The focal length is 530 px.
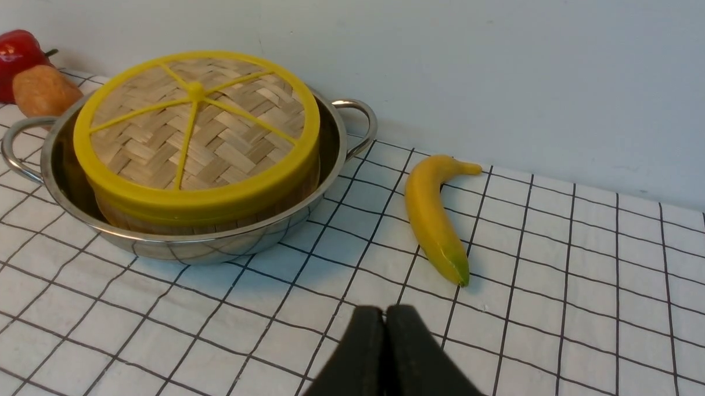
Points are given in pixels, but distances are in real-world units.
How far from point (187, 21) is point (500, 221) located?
42.5 centimetres

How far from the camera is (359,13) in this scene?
56.0 cm

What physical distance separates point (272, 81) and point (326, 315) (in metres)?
0.243

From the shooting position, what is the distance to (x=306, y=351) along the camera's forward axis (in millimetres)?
430

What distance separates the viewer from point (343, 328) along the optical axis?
1.472 ft

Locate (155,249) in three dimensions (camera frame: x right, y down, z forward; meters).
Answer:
(-0.160, 0.042, 0.434)

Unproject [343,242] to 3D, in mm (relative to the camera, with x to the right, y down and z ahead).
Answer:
(-9, 44, 520)

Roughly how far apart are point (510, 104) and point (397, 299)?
255 millimetres

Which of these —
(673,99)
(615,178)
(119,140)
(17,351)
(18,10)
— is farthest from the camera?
(18,10)

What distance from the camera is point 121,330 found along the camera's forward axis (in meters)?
0.438

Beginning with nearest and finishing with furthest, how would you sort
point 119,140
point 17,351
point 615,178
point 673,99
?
1. point 17,351
2. point 119,140
3. point 673,99
4. point 615,178

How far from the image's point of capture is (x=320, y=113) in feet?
1.842

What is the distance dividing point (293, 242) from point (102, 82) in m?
0.381

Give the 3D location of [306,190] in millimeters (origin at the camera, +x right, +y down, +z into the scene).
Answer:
(-43, -7, 495)

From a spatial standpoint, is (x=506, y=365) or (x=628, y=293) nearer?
(x=506, y=365)

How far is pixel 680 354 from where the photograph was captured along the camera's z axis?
446 mm

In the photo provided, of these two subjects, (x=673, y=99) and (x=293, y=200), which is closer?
(x=293, y=200)

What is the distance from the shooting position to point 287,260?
0.500 metres

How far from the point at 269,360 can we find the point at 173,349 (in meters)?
0.078

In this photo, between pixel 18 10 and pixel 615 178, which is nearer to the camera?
pixel 615 178

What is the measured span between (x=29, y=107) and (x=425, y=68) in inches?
17.14

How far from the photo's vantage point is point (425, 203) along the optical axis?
51.9 cm

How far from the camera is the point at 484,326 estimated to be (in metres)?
0.457
